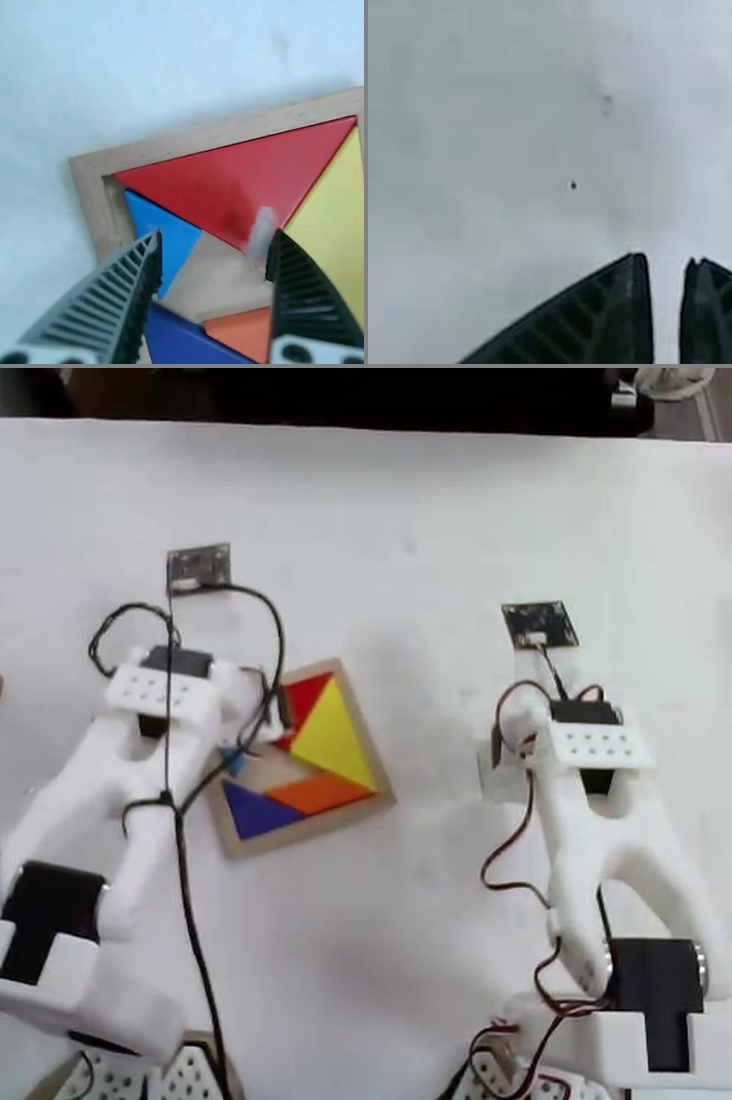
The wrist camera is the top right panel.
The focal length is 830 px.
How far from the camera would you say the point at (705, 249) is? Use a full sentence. The point at (705, 249) has a depth from the camera of 5.3in.
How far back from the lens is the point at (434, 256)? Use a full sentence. The range from the camera to the point at (434, 256) is 5.7in.
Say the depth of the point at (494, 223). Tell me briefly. The point at (494, 223) lies at roughly 5.6in from the camera.
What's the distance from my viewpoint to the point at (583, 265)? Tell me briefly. The point at (583, 265) is at a depth of 5.5in.
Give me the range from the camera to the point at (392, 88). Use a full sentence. The photo places the point at (392, 88) at a depth of 5.4in.
